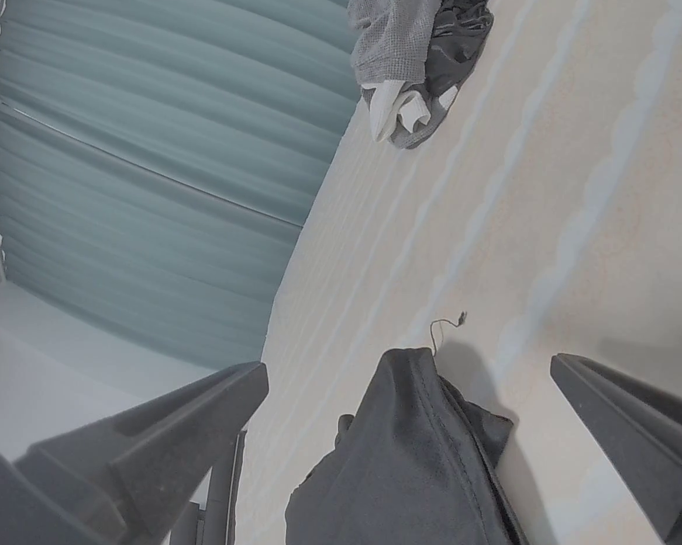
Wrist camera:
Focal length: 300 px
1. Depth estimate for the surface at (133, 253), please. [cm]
about 190.4 cm
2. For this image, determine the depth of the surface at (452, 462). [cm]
about 12.6 cm
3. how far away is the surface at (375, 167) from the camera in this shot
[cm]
about 47.1 cm
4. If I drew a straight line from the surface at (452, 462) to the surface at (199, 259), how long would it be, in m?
about 2.050 m
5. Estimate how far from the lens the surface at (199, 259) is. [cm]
about 193.1 cm
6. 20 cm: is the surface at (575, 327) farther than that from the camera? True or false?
false
